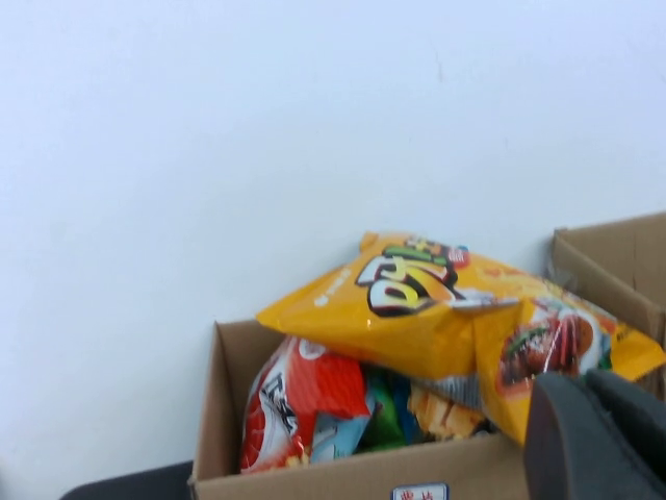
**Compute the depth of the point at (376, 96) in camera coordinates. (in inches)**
21.2 inches

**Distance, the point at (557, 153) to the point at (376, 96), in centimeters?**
18.8 centimeters

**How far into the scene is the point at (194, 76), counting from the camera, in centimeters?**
50.3 centimeters

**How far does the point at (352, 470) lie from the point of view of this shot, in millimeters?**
412 millimeters

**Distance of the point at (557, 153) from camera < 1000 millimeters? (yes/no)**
yes

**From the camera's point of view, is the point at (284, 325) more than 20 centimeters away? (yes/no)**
yes

